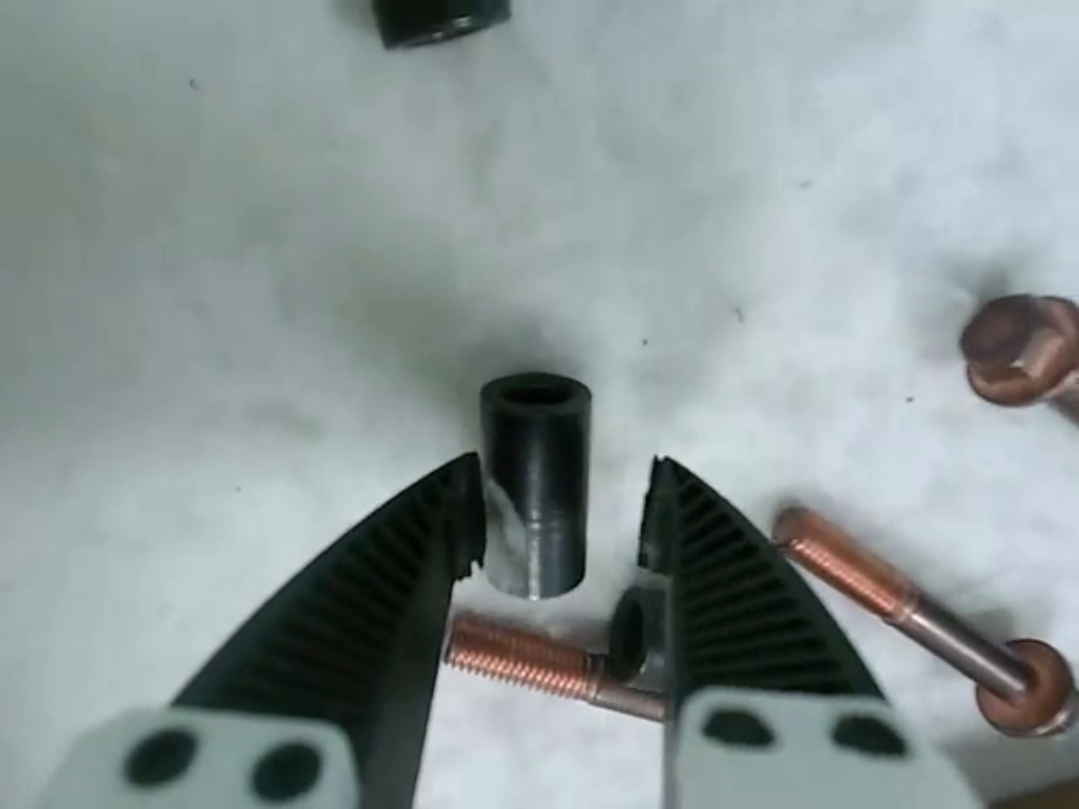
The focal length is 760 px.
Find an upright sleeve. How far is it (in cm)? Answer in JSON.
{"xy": [536, 462], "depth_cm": 12.7}
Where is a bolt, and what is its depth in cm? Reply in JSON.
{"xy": [516, 654], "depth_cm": 15.6}
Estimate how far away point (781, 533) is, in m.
0.152
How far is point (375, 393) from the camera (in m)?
0.143
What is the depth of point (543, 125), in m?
0.129
